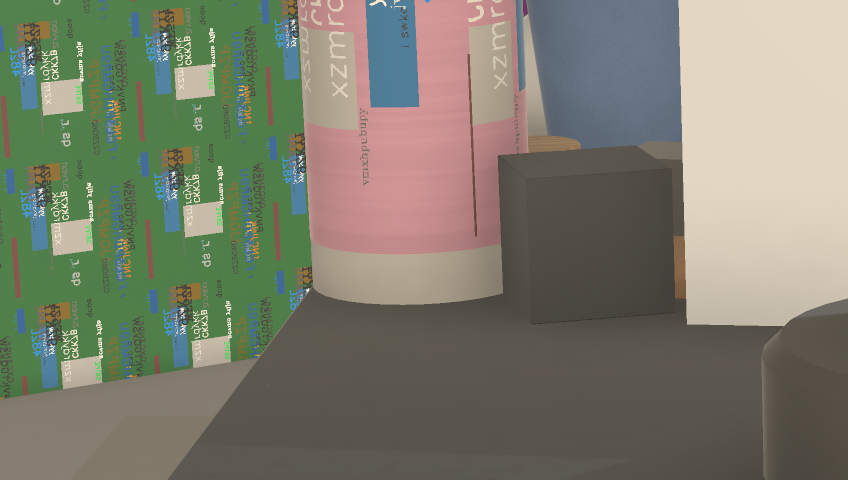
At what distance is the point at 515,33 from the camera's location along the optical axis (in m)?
0.796

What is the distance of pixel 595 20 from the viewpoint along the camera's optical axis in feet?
3.050

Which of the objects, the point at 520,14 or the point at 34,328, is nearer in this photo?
the point at 520,14

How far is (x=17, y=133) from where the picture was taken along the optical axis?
14.433ft

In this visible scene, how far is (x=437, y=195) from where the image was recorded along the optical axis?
2.577 ft

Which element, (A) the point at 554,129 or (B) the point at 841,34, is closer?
(B) the point at 841,34

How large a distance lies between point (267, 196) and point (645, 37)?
12.156 feet

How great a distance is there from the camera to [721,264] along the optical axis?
2.453 ft

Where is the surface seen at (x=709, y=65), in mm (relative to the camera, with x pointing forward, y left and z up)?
(737, -77, 47)

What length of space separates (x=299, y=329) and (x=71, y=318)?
3765mm

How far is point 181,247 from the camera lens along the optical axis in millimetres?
4562

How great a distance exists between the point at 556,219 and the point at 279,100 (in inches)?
152.06

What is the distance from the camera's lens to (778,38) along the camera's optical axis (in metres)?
0.731

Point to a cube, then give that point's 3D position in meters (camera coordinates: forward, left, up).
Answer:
(587, 234), at (0.758, -0.045, 0.002)

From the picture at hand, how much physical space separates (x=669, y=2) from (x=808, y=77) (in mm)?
202

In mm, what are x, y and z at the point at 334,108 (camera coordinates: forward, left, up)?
(789, 26, 38)

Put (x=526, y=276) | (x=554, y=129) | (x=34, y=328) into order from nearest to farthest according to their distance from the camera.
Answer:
(x=526, y=276)
(x=554, y=129)
(x=34, y=328)

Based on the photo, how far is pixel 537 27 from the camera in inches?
37.40
